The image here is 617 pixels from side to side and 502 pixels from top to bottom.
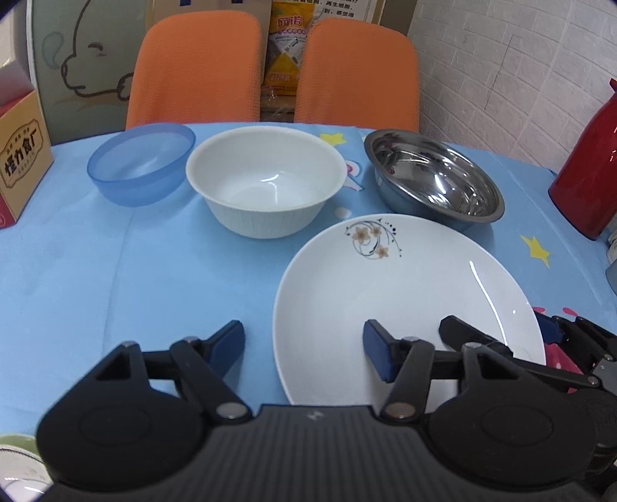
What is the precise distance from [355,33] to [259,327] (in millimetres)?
815

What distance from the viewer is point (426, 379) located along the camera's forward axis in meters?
0.07

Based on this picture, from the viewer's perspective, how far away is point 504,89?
0.56 m

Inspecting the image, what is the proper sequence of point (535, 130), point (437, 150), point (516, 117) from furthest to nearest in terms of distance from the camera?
point (516, 117) → point (535, 130) → point (437, 150)

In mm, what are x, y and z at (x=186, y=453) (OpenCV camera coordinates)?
(-26, 38, 42)

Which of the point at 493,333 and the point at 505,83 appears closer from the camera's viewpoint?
the point at 493,333

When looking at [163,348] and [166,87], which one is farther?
[166,87]

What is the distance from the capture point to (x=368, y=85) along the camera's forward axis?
0.71 meters

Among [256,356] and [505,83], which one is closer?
[256,356]

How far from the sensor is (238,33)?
53.5 centimetres

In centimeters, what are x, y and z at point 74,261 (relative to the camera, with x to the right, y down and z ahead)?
(-19.1, 0.3, 16.5)

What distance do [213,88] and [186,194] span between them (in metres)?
0.55

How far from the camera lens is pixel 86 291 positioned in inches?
6.02

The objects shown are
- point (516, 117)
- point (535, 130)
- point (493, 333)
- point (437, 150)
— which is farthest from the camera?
point (516, 117)

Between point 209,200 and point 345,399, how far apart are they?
140mm

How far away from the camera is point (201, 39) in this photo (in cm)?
52.7

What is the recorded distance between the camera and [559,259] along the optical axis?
0.885 ft

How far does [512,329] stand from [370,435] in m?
0.17

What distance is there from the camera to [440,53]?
77.5 centimetres

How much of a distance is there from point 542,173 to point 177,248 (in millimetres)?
650

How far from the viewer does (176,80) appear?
1.888 feet

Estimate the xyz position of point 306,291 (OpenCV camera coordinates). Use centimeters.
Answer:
(-0.7, 2.0, 16.2)

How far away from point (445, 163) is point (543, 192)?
0.947 feet
